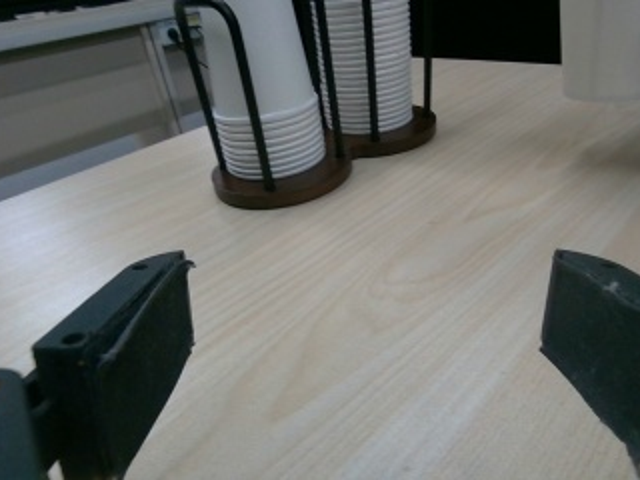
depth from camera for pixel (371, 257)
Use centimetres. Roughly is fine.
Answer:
23 centimetres
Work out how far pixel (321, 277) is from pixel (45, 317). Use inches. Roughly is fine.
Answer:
6 inches
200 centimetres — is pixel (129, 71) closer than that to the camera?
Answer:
yes
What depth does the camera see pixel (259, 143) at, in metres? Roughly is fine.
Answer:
0.27 metres
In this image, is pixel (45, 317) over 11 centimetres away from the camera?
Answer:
yes
